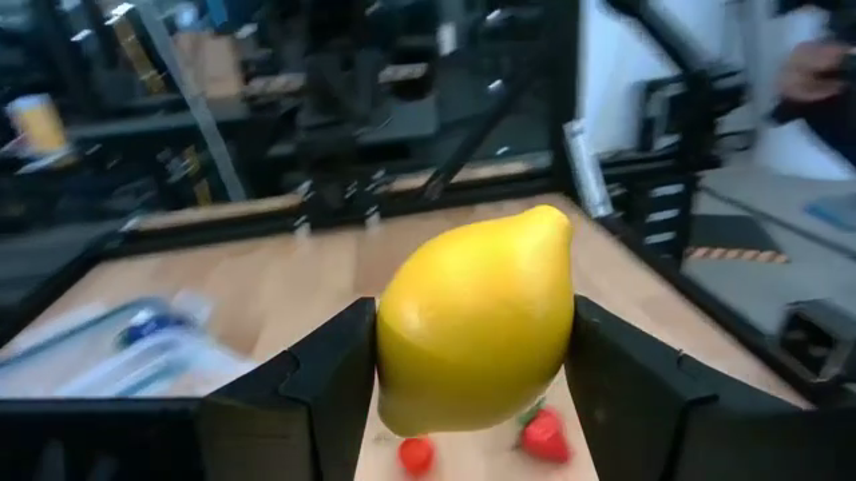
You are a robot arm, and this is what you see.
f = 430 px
the smooth yellow toy lemon depth from viewpoint: 8.3 cm
